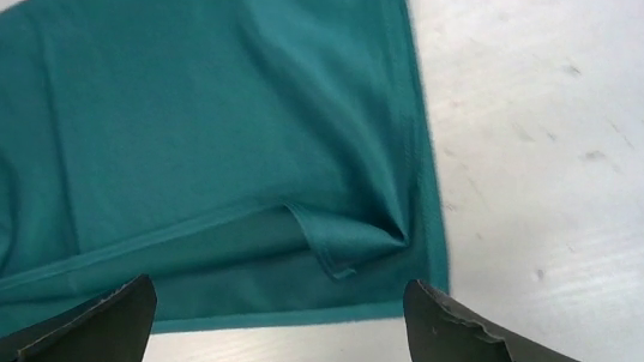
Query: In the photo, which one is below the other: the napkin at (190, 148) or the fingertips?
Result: In the photo, the fingertips are below the napkin at (190, 148).
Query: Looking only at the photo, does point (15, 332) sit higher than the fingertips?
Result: No.
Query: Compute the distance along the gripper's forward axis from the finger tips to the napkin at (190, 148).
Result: Approx. 136 mm.
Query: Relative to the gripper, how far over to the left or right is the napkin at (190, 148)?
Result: That's 59 mm to the left.
